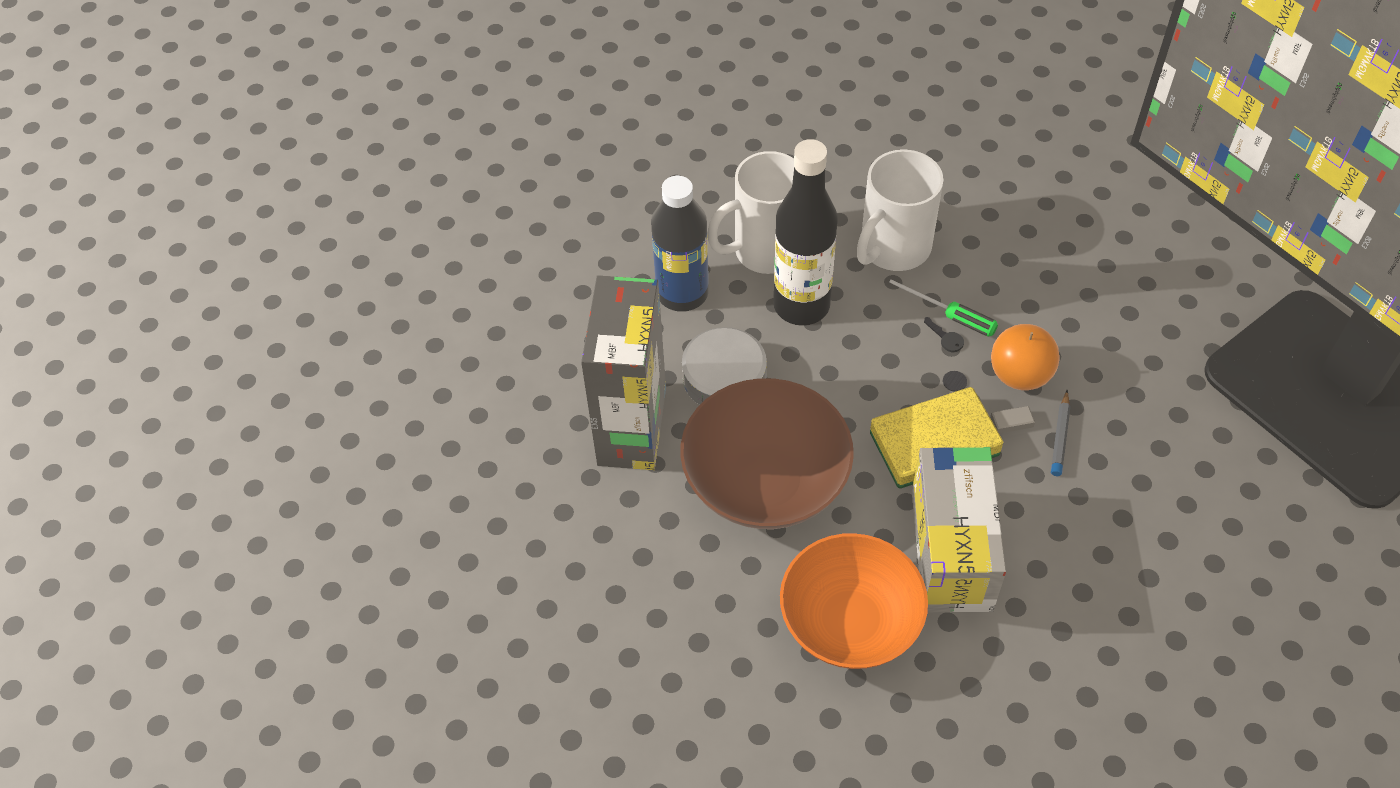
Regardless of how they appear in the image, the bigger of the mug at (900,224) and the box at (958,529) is the box.
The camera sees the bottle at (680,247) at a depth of 1.47 meters.
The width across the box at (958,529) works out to 0.07 meters.
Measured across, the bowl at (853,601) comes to 0.13 meters.
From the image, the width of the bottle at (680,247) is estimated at 0.05 meters.
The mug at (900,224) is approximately 0.07 meters in width.
